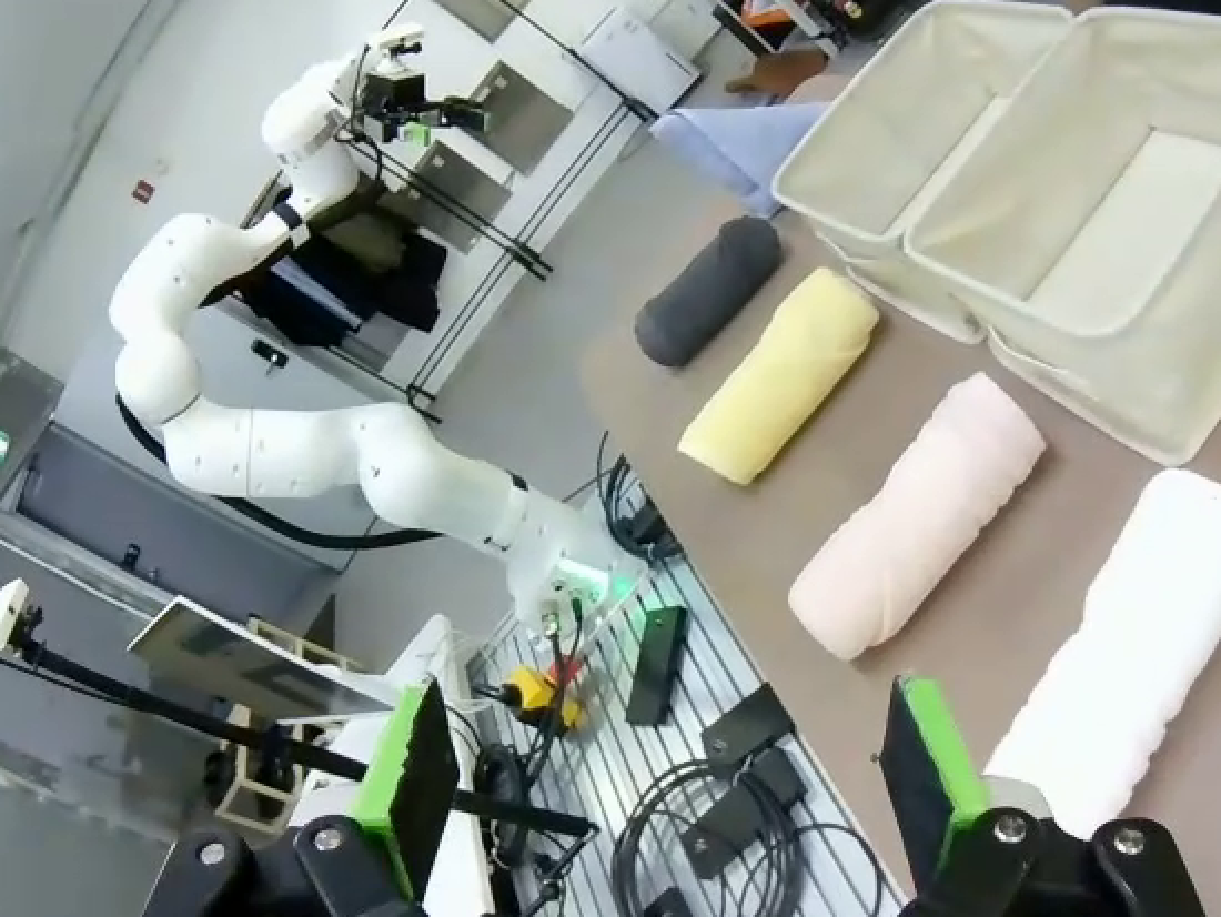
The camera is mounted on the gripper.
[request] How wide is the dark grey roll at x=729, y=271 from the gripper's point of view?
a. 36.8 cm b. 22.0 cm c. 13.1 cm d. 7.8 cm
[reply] d
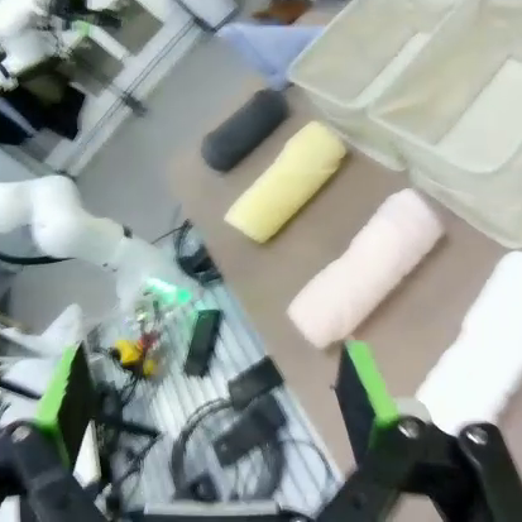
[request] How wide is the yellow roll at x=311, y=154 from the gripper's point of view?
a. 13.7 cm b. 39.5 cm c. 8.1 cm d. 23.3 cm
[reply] c
